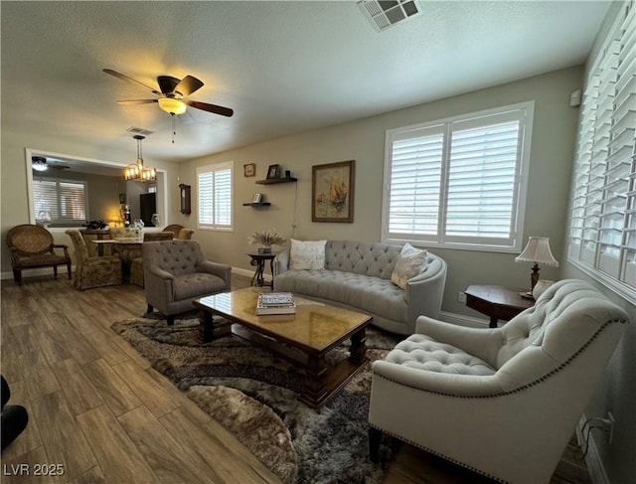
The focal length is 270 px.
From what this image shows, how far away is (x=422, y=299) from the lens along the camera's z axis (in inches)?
101

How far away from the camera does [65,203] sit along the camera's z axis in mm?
7809

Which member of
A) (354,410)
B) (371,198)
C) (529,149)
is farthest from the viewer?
(371,198)

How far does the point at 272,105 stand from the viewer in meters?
3.40

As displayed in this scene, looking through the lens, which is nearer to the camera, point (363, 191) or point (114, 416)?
point (114, 416)

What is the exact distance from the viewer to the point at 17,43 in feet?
7.17

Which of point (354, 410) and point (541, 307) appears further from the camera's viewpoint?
point (354, 410)

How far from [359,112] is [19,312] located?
489 centimetres

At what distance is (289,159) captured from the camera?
4664 mm

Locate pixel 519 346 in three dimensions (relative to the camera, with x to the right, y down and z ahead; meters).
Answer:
(1.04, 0.54, 1.37)

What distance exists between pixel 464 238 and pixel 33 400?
12.9 feet

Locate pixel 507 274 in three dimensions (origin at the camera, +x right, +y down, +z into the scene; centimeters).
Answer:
(200, 35, 281)

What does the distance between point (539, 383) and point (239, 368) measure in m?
1.88

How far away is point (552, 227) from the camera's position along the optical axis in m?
2.61

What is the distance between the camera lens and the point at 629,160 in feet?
4.02

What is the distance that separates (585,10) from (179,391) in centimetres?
381

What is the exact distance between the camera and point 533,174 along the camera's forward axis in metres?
2.65

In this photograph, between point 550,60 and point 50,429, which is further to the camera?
point 550,60

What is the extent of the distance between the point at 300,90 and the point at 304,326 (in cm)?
255

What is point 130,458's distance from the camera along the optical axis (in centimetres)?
134

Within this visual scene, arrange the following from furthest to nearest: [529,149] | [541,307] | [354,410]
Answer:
1. [529,149]
2. [354,410]
3. [541,307]

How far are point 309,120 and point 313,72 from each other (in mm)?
1315

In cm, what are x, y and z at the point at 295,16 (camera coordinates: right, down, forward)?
(-16, -161, 189)
